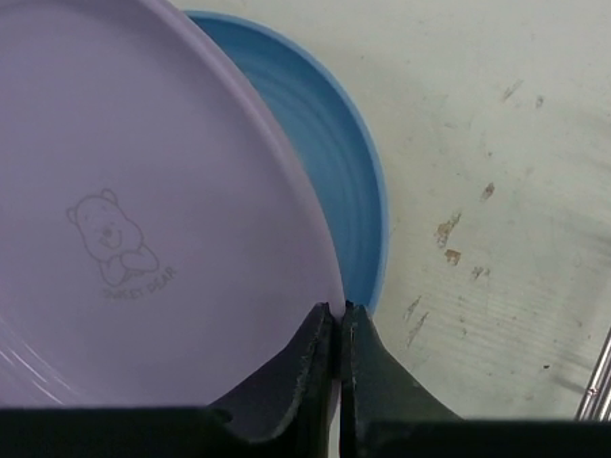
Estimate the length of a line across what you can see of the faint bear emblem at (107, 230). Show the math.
Actual span ≈ 3.3 cm
Endpoints: (88, 197), (134, 275)
Span in pixels = sqrt((134 - 88)^2 + (275 - 197)^2) = 91 px
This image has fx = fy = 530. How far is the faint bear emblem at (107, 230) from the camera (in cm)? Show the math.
Depth = focal length * actual span / span in pixels = 530 * 3.3 / 91 = 19.2 cm
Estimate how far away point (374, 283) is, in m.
0.226
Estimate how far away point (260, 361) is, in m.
0.181
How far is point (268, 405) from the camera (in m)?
0.082
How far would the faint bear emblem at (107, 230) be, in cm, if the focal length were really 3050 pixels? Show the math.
Depth = focal length * actual span / span in pixels = 3050 * 3.3 / 91 = 110.6 cm
